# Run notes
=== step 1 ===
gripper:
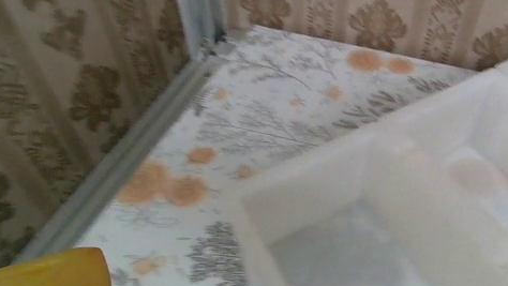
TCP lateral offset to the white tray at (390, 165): 5 centimetres to the right
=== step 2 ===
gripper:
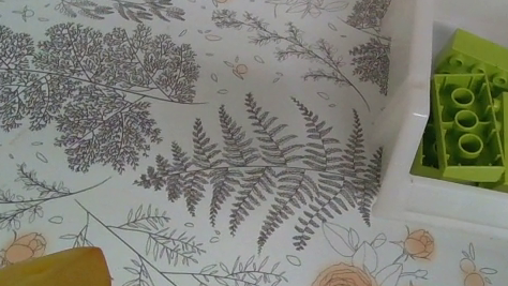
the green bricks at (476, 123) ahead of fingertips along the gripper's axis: 14 centimetres
